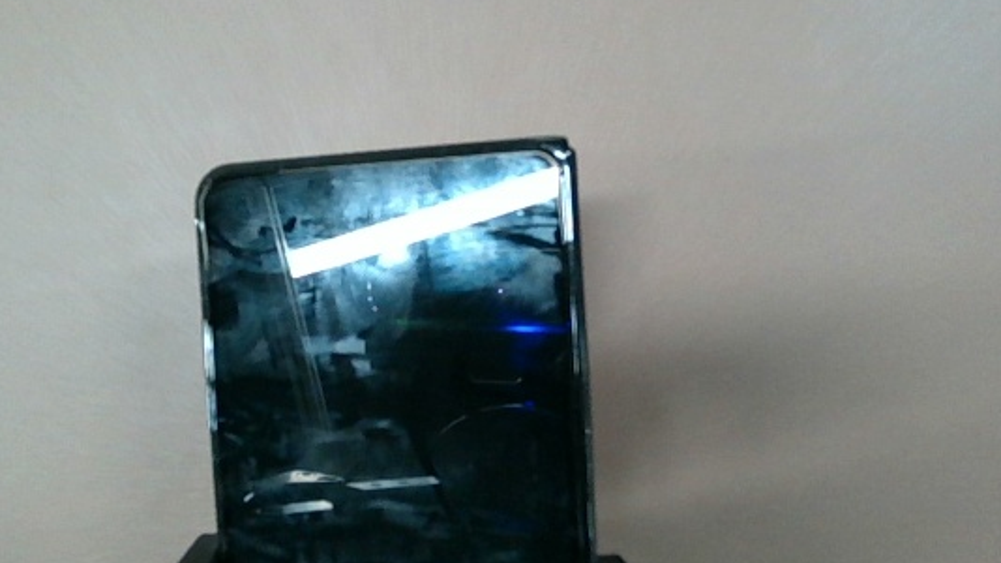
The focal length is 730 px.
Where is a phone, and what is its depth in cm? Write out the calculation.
Position in the image: (396, 323)
Opposite edges: (215, 464), (587, 442)
Span in the image = √((587 − 215)² + (464 − 442)²) = 373 px
True span ≈ 7.5 cm
Distance from the camera = focal length × true span / span in the image = 730 × 7.5 / 373 = 14.7 cm
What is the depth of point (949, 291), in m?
0.185
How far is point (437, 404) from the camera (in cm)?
14.5
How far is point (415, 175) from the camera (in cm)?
14.5
